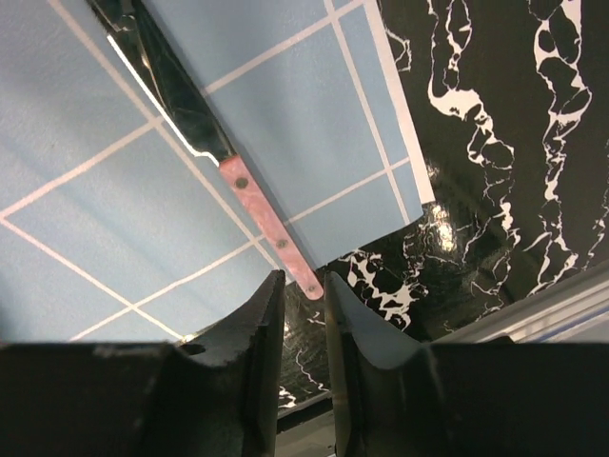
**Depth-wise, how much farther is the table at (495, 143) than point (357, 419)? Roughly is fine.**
approximately 14 centimeters

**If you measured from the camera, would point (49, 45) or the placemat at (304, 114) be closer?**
point (49, 45)

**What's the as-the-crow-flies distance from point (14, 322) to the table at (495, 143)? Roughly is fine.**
approximately 28 centimeters

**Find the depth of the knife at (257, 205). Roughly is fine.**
approximately 18 centimeters

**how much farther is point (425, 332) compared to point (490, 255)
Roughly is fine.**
approximately 5 centimeters

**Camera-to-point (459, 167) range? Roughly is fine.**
approximately 21 centimeters

